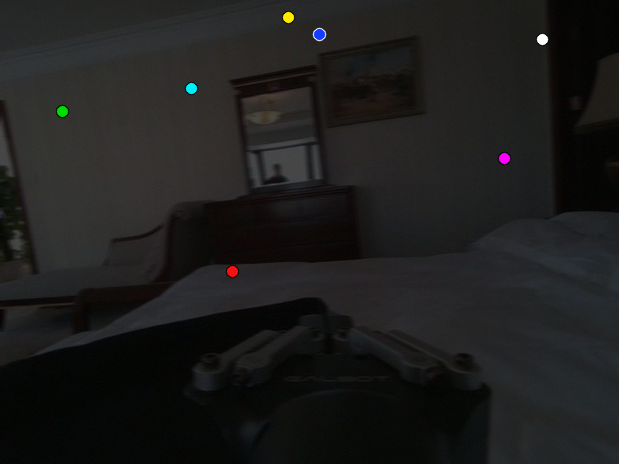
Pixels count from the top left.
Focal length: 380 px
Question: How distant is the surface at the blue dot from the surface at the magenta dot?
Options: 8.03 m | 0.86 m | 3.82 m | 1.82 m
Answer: 1.82 m

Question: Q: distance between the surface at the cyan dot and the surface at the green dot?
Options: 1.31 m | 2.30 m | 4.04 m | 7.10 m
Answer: 1.31 m

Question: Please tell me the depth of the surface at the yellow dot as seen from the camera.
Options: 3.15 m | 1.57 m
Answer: 3.15 m

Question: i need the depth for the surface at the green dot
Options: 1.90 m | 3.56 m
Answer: 3.56 m

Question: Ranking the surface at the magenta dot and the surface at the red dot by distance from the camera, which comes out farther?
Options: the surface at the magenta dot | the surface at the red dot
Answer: the surface at the magenta dot

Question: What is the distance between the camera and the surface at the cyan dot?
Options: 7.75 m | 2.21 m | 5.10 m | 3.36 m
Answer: 3.36 m

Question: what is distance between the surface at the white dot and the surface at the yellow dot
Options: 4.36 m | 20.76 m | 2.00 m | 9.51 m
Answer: 2.00 m

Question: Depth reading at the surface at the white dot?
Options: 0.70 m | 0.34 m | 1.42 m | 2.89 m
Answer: 2.89 m

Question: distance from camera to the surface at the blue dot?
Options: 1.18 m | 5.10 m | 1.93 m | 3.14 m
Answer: 3.14 m

